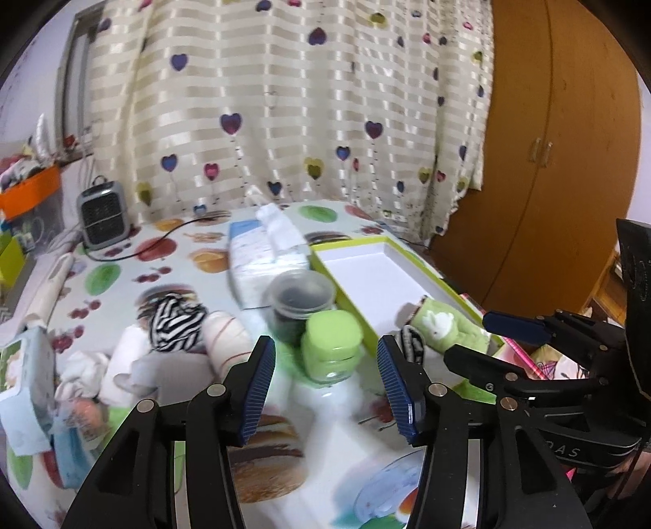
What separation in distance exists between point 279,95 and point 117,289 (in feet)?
1.932

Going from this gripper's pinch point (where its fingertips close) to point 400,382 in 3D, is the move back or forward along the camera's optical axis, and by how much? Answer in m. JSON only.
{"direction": "back", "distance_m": 0.048}

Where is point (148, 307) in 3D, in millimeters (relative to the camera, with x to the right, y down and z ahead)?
(-241, 43, 280)

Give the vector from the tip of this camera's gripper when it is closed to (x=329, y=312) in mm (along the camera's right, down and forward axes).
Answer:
(4, -1, 104)

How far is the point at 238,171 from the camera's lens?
642mm

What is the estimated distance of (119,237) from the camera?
39.7 cm

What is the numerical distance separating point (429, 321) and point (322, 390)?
14.5cm

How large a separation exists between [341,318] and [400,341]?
7.3cm

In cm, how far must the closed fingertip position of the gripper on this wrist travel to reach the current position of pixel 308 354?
9.6

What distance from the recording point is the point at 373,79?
60.5 cm

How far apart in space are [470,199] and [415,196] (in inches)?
10.12

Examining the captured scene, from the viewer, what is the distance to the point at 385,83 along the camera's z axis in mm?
622

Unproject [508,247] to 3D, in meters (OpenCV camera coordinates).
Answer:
(0.731, -0.116, 0.798)

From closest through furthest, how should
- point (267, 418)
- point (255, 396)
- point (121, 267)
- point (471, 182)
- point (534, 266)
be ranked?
point (255, 396) < point (267, 418) < point (121, 267) < point (534, 266) < point (471, 182)

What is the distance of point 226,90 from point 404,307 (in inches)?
25.76

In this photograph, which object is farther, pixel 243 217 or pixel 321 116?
pixel 321 116

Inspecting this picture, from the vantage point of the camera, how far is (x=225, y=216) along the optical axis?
1.734ft

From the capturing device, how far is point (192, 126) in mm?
488

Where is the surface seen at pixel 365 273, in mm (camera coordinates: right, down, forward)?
(64, -5, 395)

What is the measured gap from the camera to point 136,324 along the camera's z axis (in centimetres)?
22.9

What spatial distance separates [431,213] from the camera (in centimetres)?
100.8

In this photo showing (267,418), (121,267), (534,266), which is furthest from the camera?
(534,266)

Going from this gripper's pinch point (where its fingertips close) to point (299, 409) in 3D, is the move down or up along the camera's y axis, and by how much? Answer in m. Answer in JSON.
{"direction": "down", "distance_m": 0.089}

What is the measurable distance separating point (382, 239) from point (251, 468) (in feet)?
1.320

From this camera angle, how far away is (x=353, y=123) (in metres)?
0.666

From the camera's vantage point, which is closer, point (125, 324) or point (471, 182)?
point (125, 324)
